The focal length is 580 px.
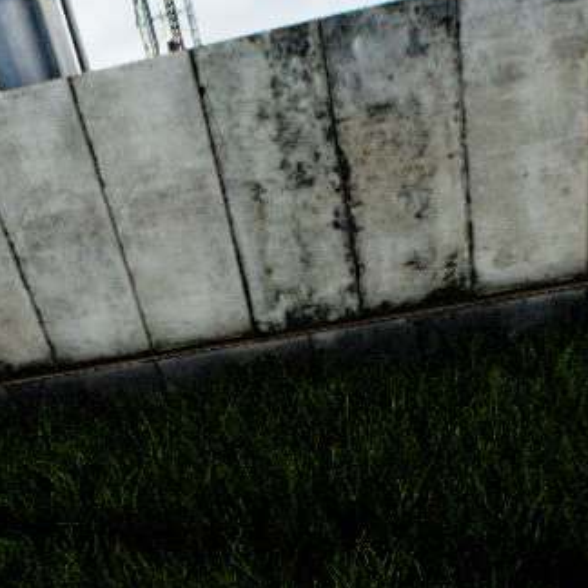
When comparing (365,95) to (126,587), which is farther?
(365,95)

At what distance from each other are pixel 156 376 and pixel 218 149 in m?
2.65

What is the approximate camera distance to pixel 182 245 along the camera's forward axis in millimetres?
6392

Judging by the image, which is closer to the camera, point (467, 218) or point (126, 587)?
point (126, 587)

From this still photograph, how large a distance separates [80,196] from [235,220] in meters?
1.63

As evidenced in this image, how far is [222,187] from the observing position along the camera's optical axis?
20.4 ft

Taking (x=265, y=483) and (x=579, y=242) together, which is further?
(x=579, y=242)

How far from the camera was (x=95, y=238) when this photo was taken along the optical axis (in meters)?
6.39

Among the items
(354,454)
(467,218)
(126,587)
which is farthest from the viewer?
(467,218)

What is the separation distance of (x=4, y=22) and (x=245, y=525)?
23.9 metres

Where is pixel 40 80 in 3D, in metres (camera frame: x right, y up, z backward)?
(-9.56, 7.85, -23.12)

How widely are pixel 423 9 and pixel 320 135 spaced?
54.9 inches

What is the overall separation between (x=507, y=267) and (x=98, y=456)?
4.70 meters

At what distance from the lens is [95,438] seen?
554cm

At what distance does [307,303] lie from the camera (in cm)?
655

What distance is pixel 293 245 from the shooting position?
6.37 metres

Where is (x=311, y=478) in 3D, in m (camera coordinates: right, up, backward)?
(0.14, -1.46, -4.41)

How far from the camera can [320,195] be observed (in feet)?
20.4

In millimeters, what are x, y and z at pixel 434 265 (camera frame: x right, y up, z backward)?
(1514, 266, -6409)

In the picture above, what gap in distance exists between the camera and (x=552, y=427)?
4795mm

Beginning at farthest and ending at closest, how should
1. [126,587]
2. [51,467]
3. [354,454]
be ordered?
[51,467], [354,454], [126,587]

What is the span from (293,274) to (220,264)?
2.63 ft

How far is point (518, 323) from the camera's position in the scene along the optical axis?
6.53 metres
